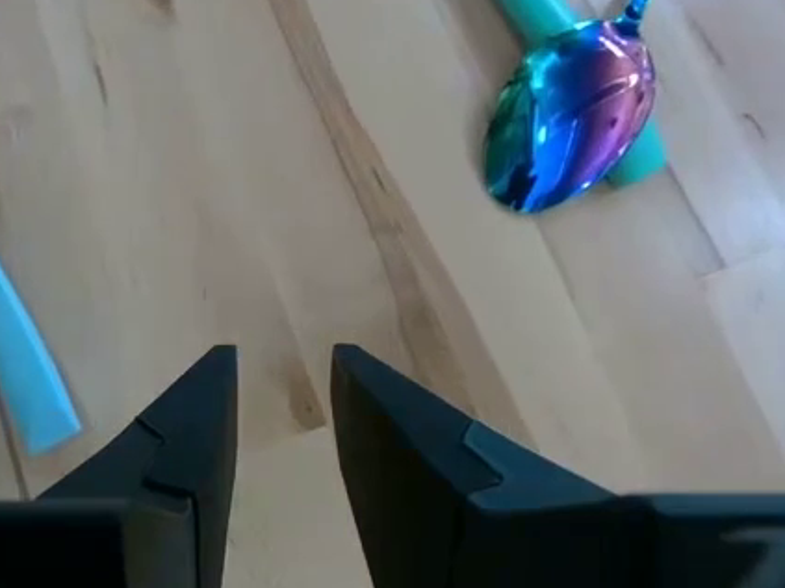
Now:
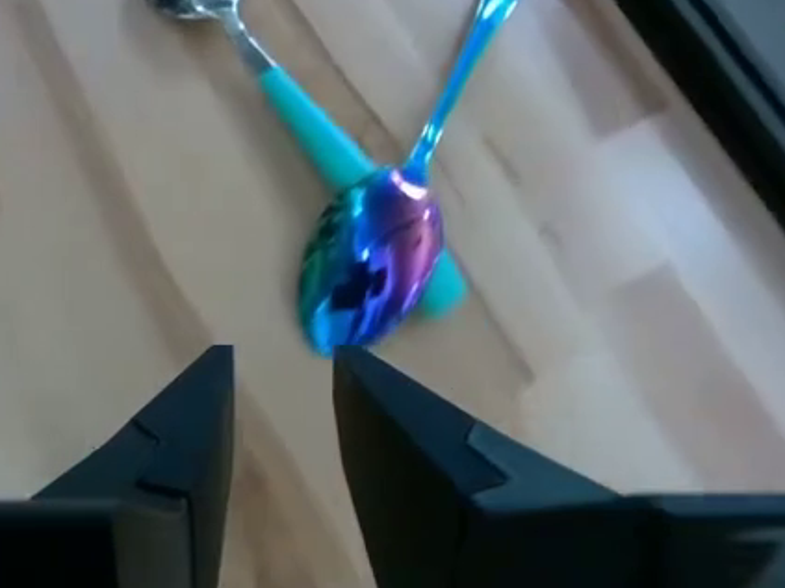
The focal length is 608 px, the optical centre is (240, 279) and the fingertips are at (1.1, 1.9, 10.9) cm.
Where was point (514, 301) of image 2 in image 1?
[709, 186]
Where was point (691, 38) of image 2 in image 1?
out of view
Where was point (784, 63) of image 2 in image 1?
out of view
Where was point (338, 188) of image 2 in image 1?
[534, 42]
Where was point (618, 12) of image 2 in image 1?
out of view
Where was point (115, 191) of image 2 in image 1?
[299, 22]
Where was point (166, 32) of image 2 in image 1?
out of view
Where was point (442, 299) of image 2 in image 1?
[639, 168]
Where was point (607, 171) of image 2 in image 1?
out of view
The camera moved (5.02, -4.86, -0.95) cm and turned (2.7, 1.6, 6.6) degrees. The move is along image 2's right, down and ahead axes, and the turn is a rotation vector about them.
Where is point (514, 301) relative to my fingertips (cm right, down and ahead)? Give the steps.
In image 1: (709, 186)
Lens distortion: small
With the camera's turn undone = (709, 186) rotated by (-2.7, -1.6, -6.6) degrees = (667, 166)
Shift in x = 667 − 514 = 153 px
Pixels from centre = 667 − 240 = 427 px
Depth = (focal length × move right − pixels from centre × move ahead) / shift = (608 × 5.02 − 427 × (-0.95)) / 153 = (3052.16 − (-405.65)) / 153 = 3457.81 / 153 = 22.6 cm
Right of the camera = (x − centre x) × depth / focal length = (514 − 240) × 22.6 / 608 = 10.2 cm
Down from the camera = (y − centre y) × depth / focal length = (301 − 279) × 22.6 / 608 = 0.8 cm
From the fingertips = (right, down, depth) − fingertips = (10.2, 0.8, 22.6) − (1.1, 1.9, 10.9) = (9.1, -1.1, 11.7) cm
Between the fingers? no
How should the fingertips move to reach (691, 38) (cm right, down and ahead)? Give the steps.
In image 1: out of view, so can't triangulate
Depth by eye ≈ 25.0 cm
Right of the camera ≈ 18.8 cm
Down from the camera ≈ -10.1 cm
From the fingertips = (right, down, depth) − fingertips = (18.8, -10.1, 25.0) − (1.1, 1.9, 10.9) = (17.7, -12.0, 14.1) cm
Between the fingers? no
